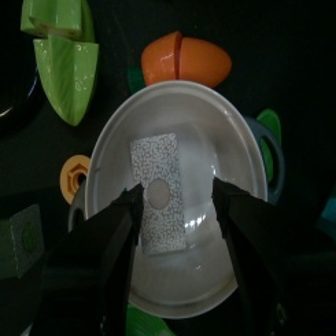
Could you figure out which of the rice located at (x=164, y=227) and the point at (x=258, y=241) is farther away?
rice located at (x=164, y=227)

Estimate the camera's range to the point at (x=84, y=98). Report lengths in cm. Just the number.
15.9

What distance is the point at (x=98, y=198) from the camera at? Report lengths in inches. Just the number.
5.6

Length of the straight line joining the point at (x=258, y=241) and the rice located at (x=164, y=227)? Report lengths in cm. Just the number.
8.6

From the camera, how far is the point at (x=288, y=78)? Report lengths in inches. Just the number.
7.4

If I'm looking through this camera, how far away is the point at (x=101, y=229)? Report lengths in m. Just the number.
0.090

